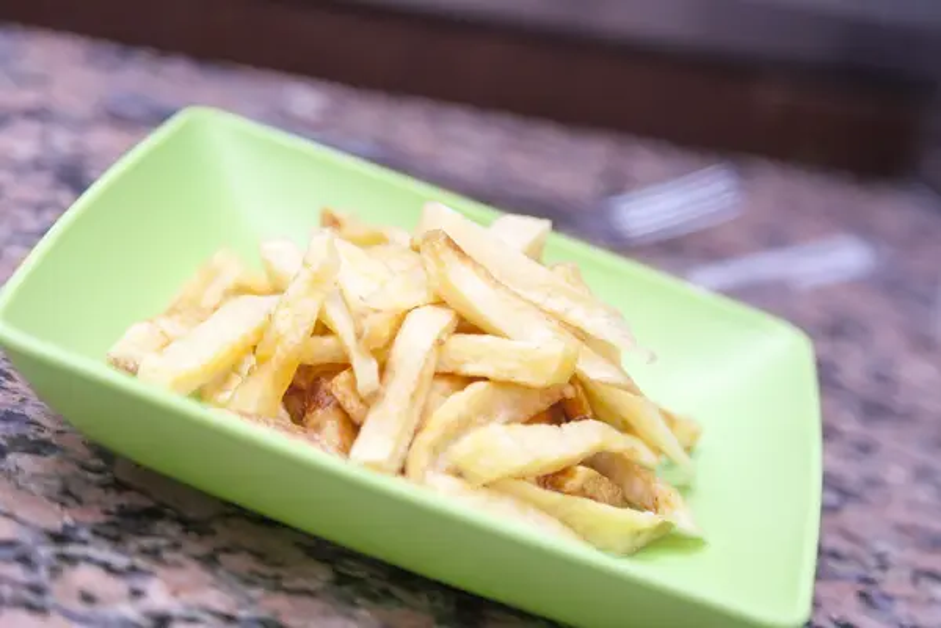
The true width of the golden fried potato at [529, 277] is 1 cm.
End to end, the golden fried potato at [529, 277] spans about 7 cm.
